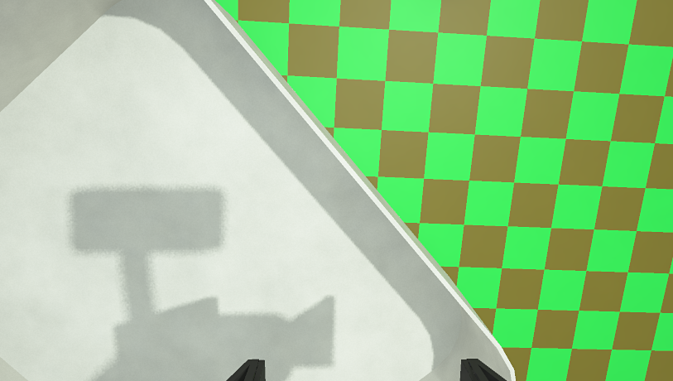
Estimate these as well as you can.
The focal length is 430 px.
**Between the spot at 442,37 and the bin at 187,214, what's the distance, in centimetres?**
19 cm.

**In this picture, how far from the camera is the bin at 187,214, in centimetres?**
27 cm.

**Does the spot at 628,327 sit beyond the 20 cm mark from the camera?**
Yes.

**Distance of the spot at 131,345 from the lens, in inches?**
11 in.

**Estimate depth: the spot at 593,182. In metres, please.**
0.29 m.

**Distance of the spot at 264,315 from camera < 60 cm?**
Yes.

